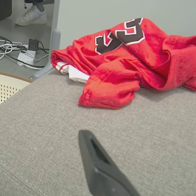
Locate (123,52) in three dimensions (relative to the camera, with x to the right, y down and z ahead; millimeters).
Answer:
(35, -68, 332)

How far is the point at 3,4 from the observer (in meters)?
1.54

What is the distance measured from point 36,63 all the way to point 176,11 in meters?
0.68

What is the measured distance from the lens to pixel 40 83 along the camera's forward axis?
0.33m

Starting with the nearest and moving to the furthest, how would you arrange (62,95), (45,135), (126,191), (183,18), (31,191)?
1. (126,191)
2. (31,191)
3. (45,135)
4. (62,95)
5. (183,18)

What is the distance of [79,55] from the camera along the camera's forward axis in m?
0.34

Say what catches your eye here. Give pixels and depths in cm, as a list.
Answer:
- garment [134, 59]: 32.6 cm

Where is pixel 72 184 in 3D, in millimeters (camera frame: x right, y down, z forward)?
(-24, 82, 195)

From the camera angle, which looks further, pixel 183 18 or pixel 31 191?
pixel 183 18

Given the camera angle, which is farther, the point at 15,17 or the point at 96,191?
the point at 15,17

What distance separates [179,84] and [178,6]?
459mm

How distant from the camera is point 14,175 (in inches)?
7.61

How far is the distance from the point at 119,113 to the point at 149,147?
0.184 feet

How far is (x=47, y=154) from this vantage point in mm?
215

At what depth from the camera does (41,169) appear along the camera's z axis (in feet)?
0.66

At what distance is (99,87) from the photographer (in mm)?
276

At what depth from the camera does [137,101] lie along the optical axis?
0.30 m

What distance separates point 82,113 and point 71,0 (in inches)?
26.32
